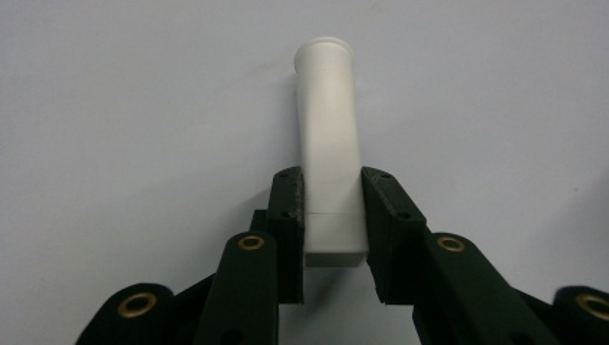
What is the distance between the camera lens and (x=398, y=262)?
75 mm

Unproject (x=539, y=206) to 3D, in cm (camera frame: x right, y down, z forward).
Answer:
(9.7, 1.4, 12.8)

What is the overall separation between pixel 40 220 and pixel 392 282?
13.1cm

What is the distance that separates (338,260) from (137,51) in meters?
0.154

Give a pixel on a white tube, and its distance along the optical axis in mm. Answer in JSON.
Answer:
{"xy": [328, 137], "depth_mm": 102}

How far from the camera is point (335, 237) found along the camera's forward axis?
0.091m

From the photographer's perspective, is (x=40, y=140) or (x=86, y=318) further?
(x=40, y=140)

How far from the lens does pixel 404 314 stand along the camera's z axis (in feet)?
0.349

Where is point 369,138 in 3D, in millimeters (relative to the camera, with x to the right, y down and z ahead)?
(30, -16, 142)

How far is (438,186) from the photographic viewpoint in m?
0.131

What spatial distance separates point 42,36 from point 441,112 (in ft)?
0.707

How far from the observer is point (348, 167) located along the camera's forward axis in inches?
3.89

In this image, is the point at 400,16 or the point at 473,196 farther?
the point at 400,16

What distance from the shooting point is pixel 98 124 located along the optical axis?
0.466 ft

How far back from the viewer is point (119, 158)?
0.133m

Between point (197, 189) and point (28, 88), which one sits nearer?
point (197, 189)

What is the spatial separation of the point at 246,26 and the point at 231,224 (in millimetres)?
119

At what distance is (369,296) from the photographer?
0.109m
